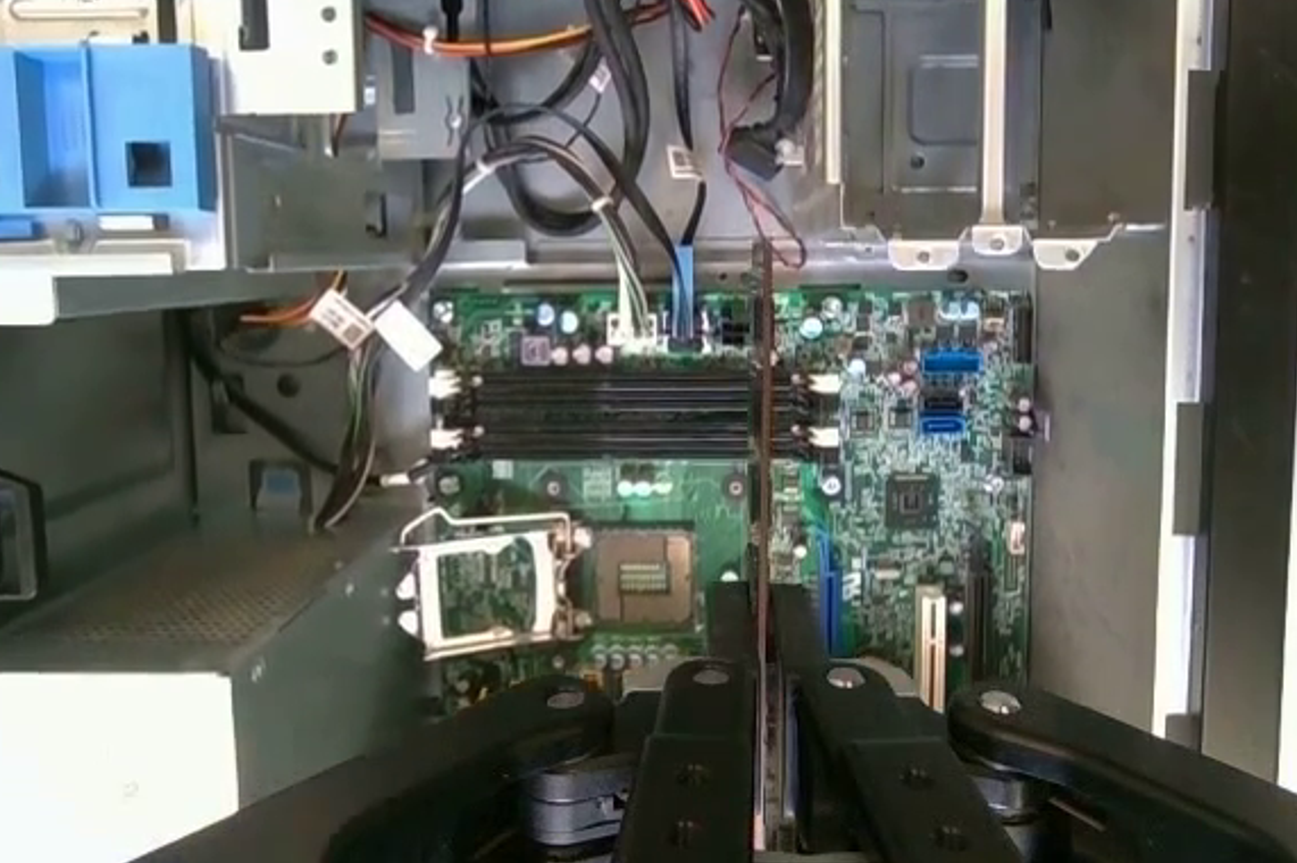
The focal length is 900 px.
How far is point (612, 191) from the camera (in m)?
0.343
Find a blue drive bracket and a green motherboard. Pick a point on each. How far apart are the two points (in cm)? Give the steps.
Blue drive bracket: pixel (80, 130), depth ≈ 21.1 cm
Green motherboard: pixel (907, 428), depth ≈ 36.2 cm
Offset in the image plane ≈ 24.8 cm
Depth offset = 36.2 - 21.1 = 15.1 cm
Straight-line distance = √(offset in the image plane² + depth offset²) = √(24.8² + 15.1²) = 29.0 cm
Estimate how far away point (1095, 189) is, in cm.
30.4
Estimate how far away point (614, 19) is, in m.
0.287
